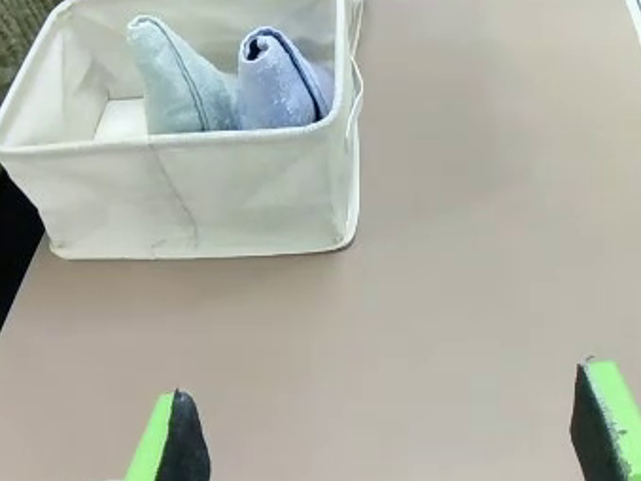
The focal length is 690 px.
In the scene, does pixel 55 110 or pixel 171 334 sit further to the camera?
pixel 55 110

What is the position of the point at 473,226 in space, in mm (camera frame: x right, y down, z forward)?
(133, -12, 585)

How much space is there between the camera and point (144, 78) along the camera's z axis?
0.489 m

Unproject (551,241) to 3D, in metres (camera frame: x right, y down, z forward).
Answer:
(0.198, 0.002, 0.567)

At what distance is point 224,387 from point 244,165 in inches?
6.64

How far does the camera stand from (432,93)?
687 mm

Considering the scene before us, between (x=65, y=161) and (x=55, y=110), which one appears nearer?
(x=65, y=161)

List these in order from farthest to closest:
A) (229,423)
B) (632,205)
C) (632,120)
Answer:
1. (632,120)
2. (632,205)
3. (229,423)

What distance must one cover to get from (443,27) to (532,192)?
25.6 centimetres

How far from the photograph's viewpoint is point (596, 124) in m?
0.645

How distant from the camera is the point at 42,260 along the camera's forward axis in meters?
0.599

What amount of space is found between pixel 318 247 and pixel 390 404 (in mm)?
150

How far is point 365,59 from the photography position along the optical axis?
728 millimetres

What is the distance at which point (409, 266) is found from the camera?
22.28 inches

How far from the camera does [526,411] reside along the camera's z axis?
481 mm

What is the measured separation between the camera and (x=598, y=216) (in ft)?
1.896

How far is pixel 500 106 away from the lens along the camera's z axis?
2.194 ft

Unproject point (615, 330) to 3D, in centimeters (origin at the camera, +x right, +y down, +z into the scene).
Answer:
(23.5, 7.4, 51.2)

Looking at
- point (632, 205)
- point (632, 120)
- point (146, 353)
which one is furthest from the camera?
point (632, 120)

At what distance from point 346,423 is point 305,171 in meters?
0.187

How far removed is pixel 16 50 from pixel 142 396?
0.375 meters

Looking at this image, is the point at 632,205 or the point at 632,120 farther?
the point at 632,120

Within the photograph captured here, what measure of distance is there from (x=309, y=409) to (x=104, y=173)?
0.238 m
